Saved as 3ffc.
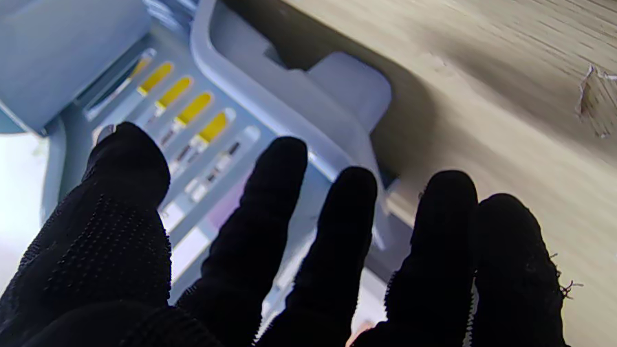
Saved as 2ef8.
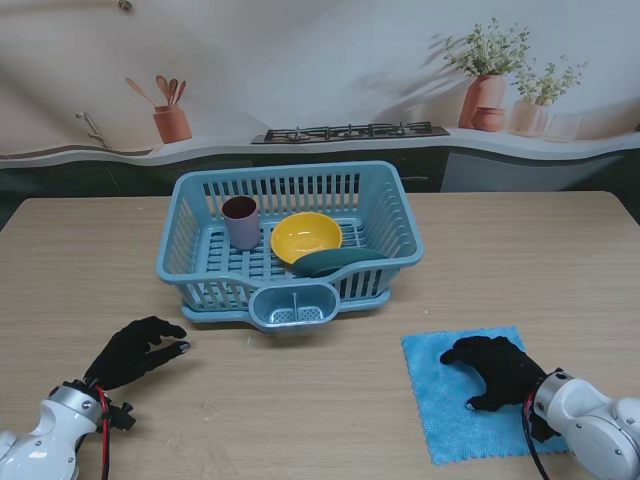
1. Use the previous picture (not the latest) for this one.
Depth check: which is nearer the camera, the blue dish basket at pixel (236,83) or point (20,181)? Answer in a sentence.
The blue dish basket at pixel (236,83) is in front.
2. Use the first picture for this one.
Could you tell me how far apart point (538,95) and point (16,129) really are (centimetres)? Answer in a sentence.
The distance is about 34.9 centimeters.
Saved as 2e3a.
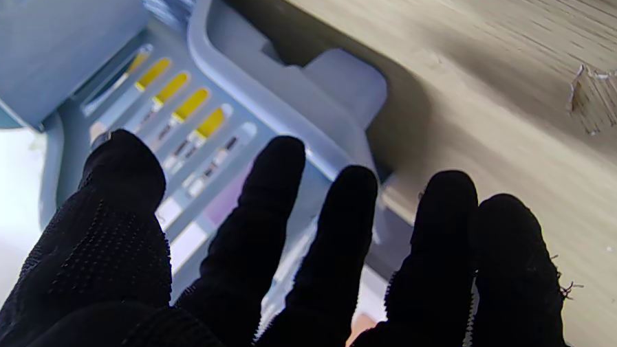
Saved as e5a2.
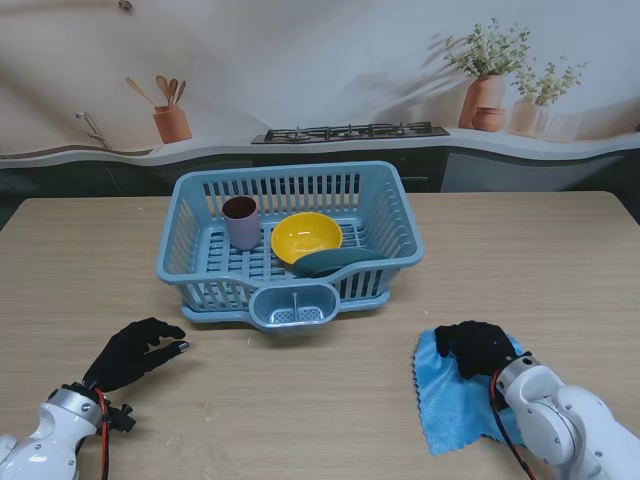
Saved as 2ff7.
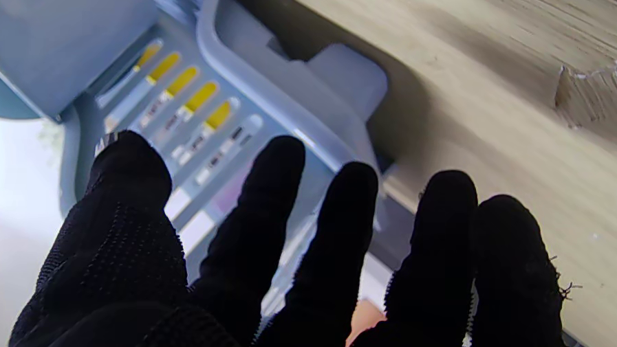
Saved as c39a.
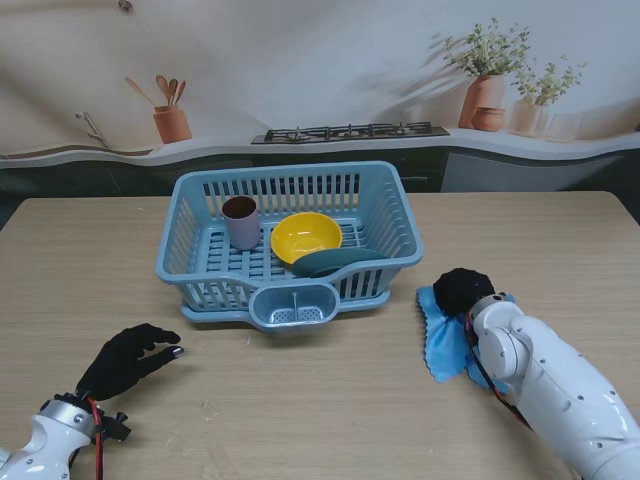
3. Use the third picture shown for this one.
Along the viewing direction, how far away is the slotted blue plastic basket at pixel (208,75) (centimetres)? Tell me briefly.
21.4 centimeters or so.
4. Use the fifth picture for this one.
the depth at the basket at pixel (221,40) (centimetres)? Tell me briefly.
Somewhere near 23.3 centimeters.
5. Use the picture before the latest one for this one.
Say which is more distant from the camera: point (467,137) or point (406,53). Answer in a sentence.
That would be point (467,137).
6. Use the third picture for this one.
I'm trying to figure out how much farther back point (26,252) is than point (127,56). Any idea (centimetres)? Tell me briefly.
48.3 centimeters, approximately.
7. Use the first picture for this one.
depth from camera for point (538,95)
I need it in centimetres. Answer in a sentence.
Point (538,95) sits about 14.7 centimeters away.
